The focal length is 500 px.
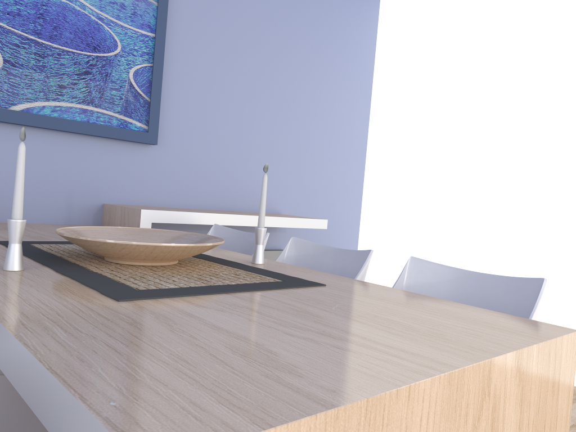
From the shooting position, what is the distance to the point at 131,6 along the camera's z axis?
2672 millimetres

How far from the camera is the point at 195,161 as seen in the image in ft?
10.1

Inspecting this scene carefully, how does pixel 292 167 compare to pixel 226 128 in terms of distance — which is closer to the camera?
pixel 226 128

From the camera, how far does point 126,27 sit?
2.66 meters

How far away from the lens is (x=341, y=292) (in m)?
1.29

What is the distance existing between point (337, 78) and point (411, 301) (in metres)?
2.92

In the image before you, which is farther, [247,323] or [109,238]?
[109,238]

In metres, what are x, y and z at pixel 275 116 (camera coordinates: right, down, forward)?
(-0.08, -0.70, 3.48)

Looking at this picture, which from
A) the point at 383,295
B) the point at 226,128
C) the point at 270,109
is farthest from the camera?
the point at 270,109

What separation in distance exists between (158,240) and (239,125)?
1.72 metres

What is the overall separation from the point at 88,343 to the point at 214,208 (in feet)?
8.26

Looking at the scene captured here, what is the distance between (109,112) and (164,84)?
0.41 metres

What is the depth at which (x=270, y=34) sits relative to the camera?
11.1 feet

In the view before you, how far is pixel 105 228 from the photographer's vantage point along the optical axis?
5.54ft

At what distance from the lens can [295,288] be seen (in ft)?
4.24

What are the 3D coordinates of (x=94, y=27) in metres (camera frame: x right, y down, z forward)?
(-0.99, -0.96, 2.55)

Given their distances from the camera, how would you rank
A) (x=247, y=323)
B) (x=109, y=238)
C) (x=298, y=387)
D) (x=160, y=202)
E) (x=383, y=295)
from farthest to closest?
(x=160, y=202), (x=109, y=238), (x=383, y=295), (x=247, y=323), (x=298, y=387)

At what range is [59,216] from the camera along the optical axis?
2576 millimetres

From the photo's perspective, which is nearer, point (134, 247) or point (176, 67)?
point (134, 247)

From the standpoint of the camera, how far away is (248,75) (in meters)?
3.30

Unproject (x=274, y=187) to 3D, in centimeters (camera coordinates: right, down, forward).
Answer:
(-9, -20, 353)

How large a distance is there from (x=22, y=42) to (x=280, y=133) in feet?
5.58

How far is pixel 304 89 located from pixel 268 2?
639 millimetres
